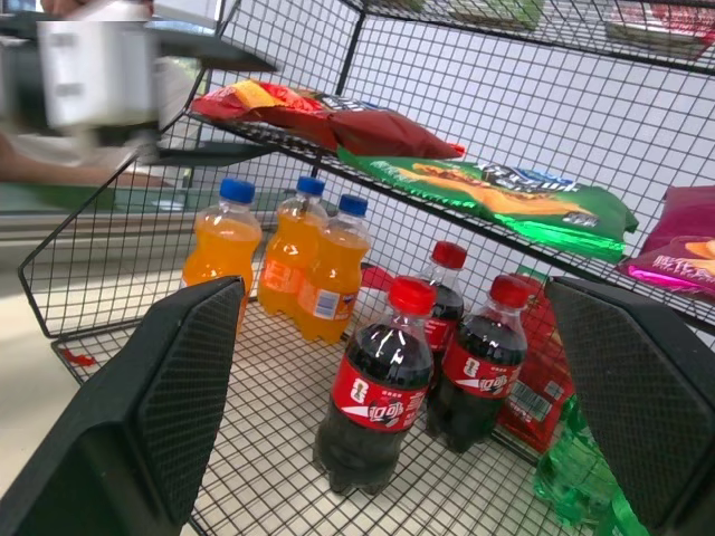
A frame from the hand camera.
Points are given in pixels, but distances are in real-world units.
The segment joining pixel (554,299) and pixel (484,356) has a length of 0.265 m.
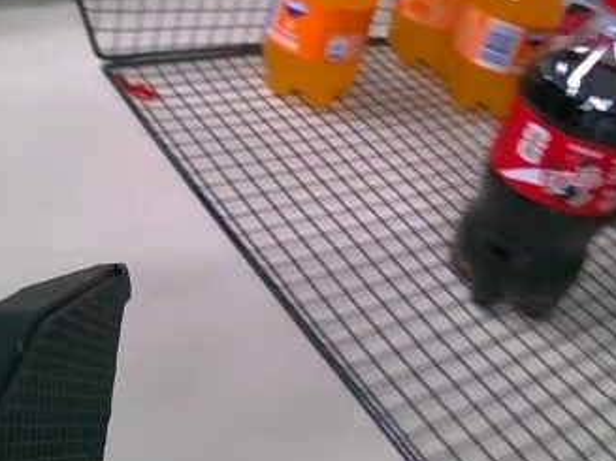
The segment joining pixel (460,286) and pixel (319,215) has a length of 0.078 m.
